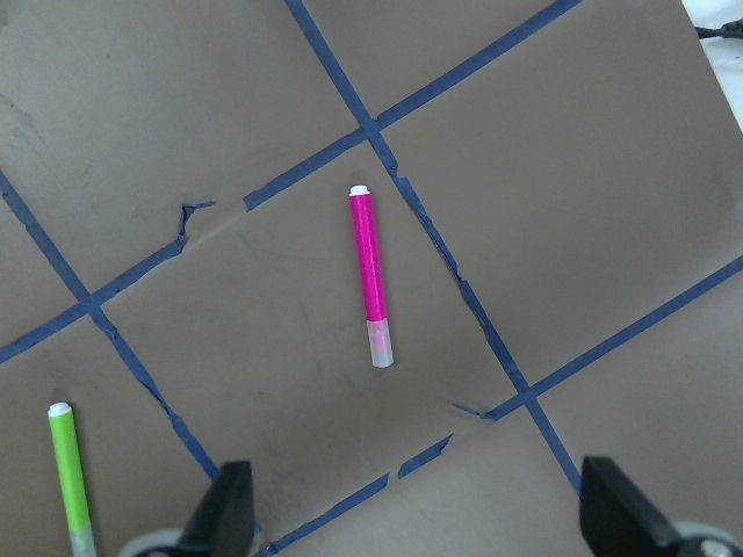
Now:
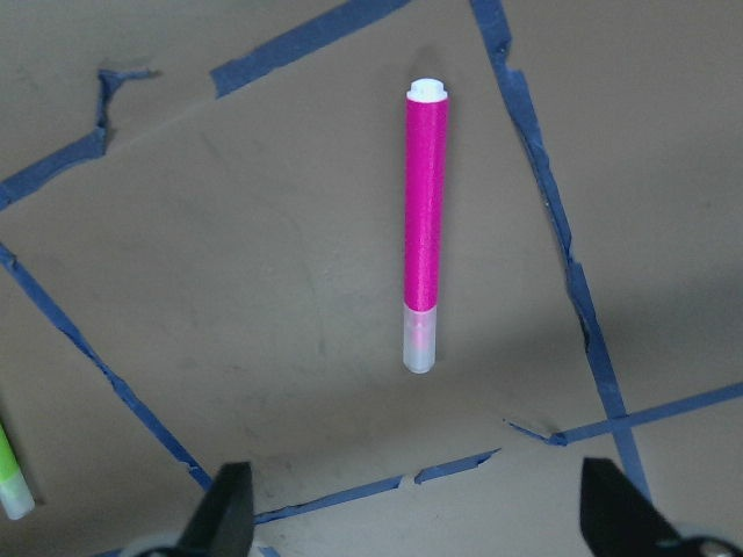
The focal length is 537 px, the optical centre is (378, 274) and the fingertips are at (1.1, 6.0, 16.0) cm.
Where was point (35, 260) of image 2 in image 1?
[129, 329]
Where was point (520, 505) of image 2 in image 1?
[481, 486]
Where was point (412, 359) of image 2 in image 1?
[378, 359]
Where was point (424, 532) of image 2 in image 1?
[414, 530]
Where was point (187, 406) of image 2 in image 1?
[226, 434]
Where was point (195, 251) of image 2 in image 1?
[234, 307]
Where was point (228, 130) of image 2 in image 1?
[253, 229]
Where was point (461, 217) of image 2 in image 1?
[391, 261]
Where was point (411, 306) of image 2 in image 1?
[371, 319]
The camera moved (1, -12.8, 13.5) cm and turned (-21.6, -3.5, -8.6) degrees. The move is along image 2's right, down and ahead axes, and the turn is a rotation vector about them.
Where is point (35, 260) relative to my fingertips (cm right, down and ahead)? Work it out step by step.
In image 1: (129, 329)
Lens distortion: small
Without the rotation = (129, 329) rotated by (21.6, 3.5, 8.6) degrees = (168, 87)
Disparity in y = 87 - 260 = -173 px
Pixels from centre = 87 - 274 = -187 px
Depth = (focal length * move down - pixels from centre * move ahead) / disparity = (537 * (-12.8) - (-187) * 13.5) / (-173) = (-6873.6 - (-2524.5)) / (-173) = -4349.1 / (-173) = 25.1 cm
Right of the camera = (x - centre x) * depth / focal length = (35 - 378) * 25.1 / 537 = -16.0 cm
Down from the camera = (y - centre y) * depth / focal length = (260 - 274) * 25.1 / 537 = -0.7 cm
Offset = (right, down, depth) - fingertips = (-16.0, -0.7, 25.1) - (1.1, 6.0, 16.0) = (-17.1, -6.7, 9.1) cm
Is that point where the fingertips would close? no
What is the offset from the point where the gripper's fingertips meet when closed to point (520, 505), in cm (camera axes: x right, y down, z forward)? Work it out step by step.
In image 1: (481, 486)
Lens distortion: small
Without the rotation = (481, 486) rotated by (21.6, 3.5, 8.6) degrees = (490, 290)
Disparity in y = 290 - 505 = -215 px
Pixels from centre = 290 - 274 = 16 px
Depth = (focal length * move down - pixels from centre * move ahead) / disparity = (537 * (-12.8) - 16 * 13.5) / (-215) = (-6873.6 - 216) / (-215) = -7089.6 / (-215) = 33.0 cm
Right of the camera = (x - centre x) * depth / focal length = (520 - 378) * 33.0 / 537 = 8.7 cm
Down from the camera = (y - centre y) * depth / focal length = (505 - 274) * 33.0 / 537 = 14.2 cm
Offset = (right, down, depth) - fingertips = (8.7, 14.2, 33.0) - (1.1, 6.0, 16.0) = (7.6, 8.2, 17.0) cm
Is that point where the fingertips would close? no
